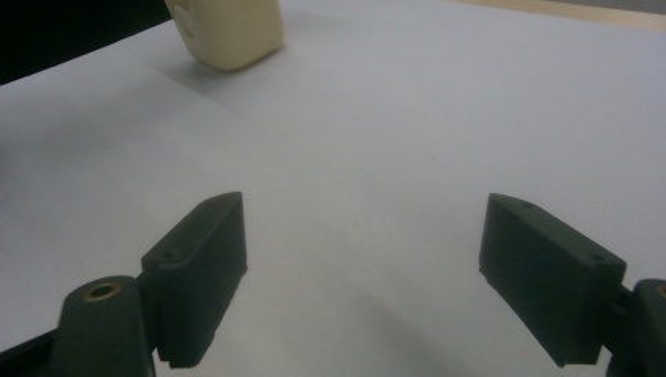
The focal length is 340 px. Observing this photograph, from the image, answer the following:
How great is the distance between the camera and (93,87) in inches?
13.56

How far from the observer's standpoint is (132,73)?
1.171 feet

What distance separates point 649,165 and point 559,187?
0.053 meters

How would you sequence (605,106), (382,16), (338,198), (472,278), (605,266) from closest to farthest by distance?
(605,266), (472,278), (338,198), (605,106), (382,16)

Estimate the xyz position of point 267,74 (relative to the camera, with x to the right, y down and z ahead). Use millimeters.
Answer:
(-60, -106, 317)

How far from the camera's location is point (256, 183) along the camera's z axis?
0.217m

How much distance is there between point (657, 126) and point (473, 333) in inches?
7.25

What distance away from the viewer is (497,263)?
9.2 cm

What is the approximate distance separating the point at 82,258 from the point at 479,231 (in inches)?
8.55

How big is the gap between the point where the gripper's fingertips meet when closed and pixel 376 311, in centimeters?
6.2

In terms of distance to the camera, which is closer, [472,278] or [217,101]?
[472,278]

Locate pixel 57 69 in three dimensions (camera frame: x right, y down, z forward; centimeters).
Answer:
(-31.3, -13.5, 38.5)

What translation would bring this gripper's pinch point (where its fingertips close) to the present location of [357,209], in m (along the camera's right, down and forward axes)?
(0.005, 0.005, 0.079)

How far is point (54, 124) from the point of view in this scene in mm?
300

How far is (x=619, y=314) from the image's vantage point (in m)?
0.063

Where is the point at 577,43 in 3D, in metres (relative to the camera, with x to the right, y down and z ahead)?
(0.207, -0.123, 0.287)

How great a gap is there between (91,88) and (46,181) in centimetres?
14.2

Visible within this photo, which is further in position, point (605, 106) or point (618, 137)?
point (605, 106)

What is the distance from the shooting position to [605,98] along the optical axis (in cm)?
23.2

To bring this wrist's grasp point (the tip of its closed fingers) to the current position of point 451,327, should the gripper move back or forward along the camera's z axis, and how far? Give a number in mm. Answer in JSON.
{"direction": "forward", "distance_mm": 29}

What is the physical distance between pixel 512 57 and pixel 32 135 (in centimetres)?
41.5

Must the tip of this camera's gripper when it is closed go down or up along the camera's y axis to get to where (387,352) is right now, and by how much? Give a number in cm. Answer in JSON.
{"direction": "down", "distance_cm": 6.0}

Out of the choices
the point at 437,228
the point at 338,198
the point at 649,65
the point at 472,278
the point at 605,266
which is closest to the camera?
the point at 605,266

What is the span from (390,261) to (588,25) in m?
0.307

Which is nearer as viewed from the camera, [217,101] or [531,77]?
[531,77]

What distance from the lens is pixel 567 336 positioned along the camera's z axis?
0.228ft

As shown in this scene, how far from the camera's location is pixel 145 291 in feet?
0.213
